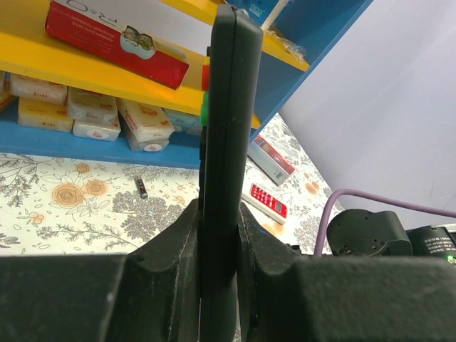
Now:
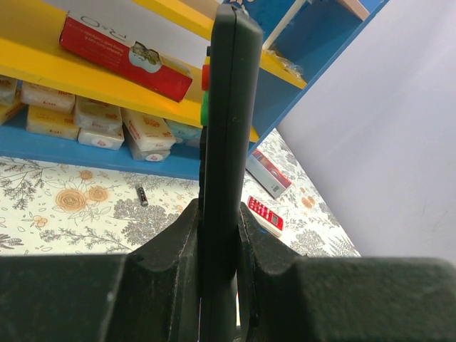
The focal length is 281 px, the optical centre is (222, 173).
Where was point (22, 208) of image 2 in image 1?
[17, 205]
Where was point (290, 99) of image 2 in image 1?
[292, 82]
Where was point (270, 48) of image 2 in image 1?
[270, 29]
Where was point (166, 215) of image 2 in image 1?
[166, 207]
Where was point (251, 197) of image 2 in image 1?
[253, 185]
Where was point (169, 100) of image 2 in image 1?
[165, 87]
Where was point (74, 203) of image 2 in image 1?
[71, 198]
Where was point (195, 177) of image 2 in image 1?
[196, 166]
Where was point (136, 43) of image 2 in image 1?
[127, 27]
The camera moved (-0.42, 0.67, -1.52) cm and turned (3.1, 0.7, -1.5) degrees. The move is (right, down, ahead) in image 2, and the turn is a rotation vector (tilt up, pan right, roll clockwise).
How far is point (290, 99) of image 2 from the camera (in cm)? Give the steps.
In image 1: (292, 82)
Lens distortion: small
With the camera's turn undone = (292, 82) rotated by (-3.1, -0.7, 1.5) degrees = (289, 101)
Disparity in y = 101 - 99 = 2 px, too small to triangulate
Depth ~ 49.9 cm
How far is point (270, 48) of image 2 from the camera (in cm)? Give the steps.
In image 1: (270, 29)
Lens distortion: small
With the camera's turn undone = (270, 29) rotated by (-3.1, -0.7, 1.5) degrees = (269, 49)
Disparity in x = 269 - 270 = -1 px, too small to triangulate
Depth ~ 45.8 cm
